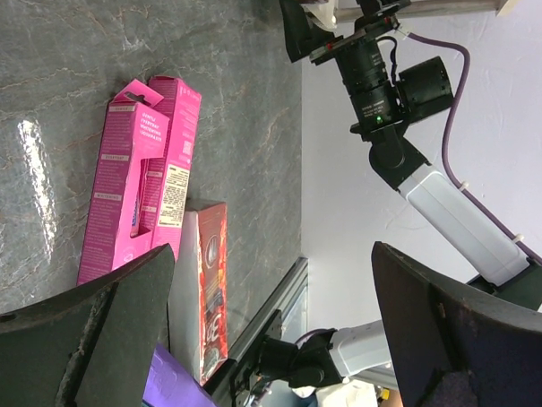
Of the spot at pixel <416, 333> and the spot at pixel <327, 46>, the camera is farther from the spot at pixel <327, 46>.
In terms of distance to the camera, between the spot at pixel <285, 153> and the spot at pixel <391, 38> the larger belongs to the spot at pixel <285, 153>.
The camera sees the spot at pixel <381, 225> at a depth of 78 centimeters.
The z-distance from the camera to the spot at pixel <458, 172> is 69 centimeters.
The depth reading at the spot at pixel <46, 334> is 7 centimeters.
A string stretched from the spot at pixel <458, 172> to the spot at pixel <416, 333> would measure 69 centimeters.
